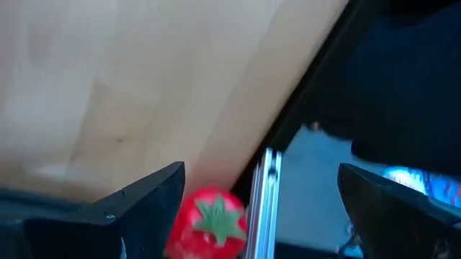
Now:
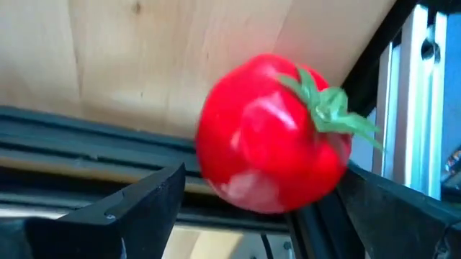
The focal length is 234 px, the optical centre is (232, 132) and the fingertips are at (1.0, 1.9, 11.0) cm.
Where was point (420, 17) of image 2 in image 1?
[268, 154]
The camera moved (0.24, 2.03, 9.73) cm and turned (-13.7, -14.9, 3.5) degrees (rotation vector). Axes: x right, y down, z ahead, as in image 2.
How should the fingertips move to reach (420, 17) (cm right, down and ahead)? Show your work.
Same point in image 1: (268, 154)
Lens distortion: small
Corrected for the turn = (268, 154) rotated by (13.7, 14.9, -3.5) degrees = (335, 93)
Shift in x = 335 - 420 = -85 px
Pixels from centre = 335 - 232 = 103 px
Depth = (focal length * move right - pixels from centre * move ahead) / shift = (234 * 0.24 - 103 * 9.73) / (-85) = (56.16 - 1002.19) / (-85) = -946.03 / (-85) = 11.1 cm
Right of the camera = (x - centre x) * depth / focal length = (420 - 232) * 11.1 / 234 = 8.9 cm
Down from the camera = (y - centre y) * depth / focal length = (17 - 132) * 11.1 / 234 = -5.5 cm
From the fingertips = (right, down, depth) - fingertips = (8.9, -5.5, 11.1) - (1.0, 1.9, 11.0) = (7.9, -7.4, 0.1) cm
Between the fingers? no
